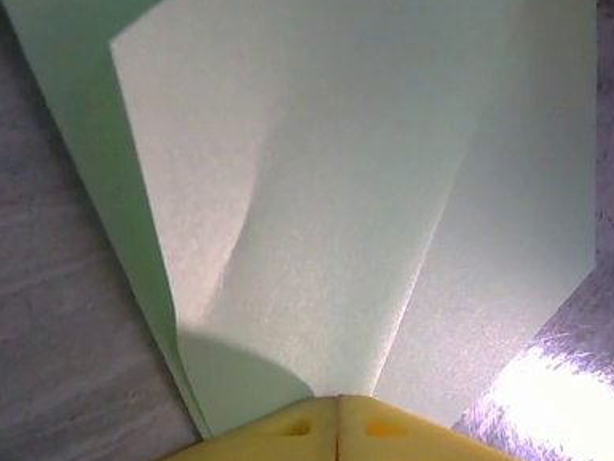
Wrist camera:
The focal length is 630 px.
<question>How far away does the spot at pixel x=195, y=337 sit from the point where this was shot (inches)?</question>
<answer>About 2.9 in.</answer>
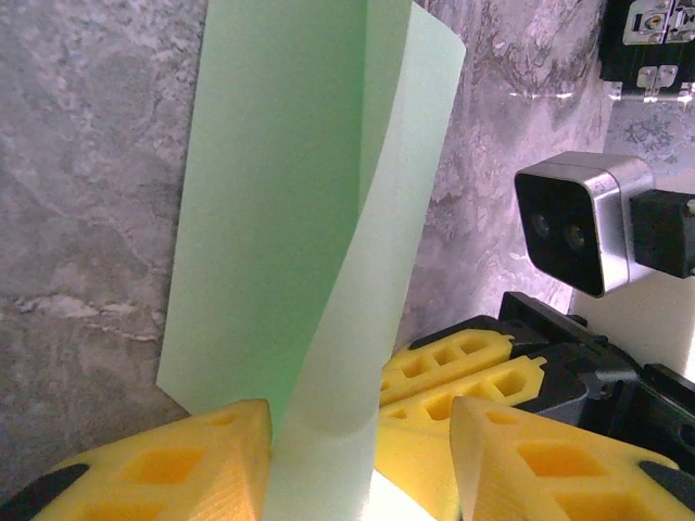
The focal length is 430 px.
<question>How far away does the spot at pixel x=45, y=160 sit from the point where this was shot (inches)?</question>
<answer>About 2.4 in.</answer>
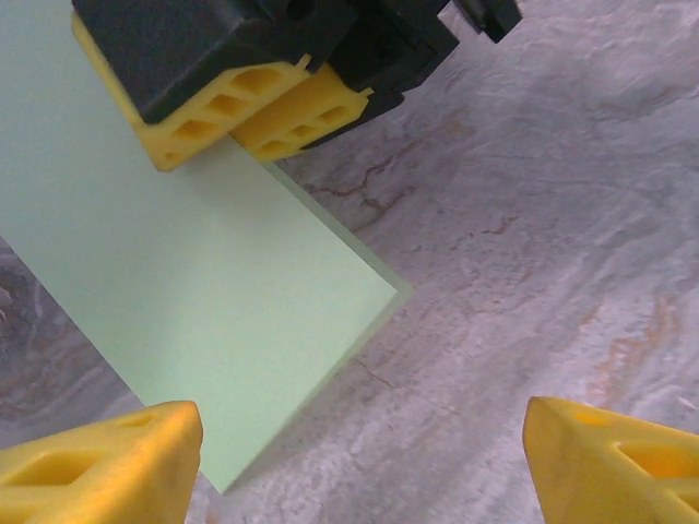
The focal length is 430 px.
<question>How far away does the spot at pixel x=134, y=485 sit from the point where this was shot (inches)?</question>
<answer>About 2.7 in.</answer>
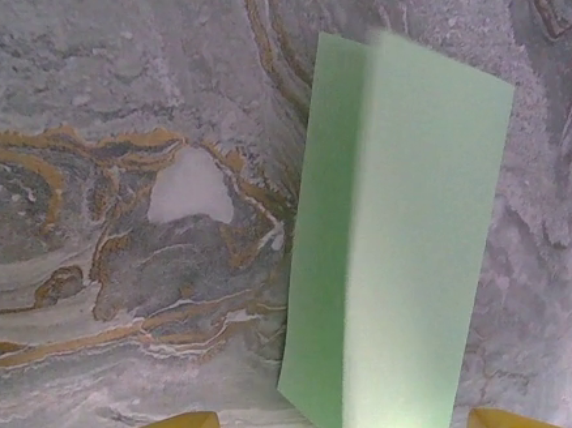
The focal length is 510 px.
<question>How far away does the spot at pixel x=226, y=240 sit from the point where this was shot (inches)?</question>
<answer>About 5.0 in.</answer>
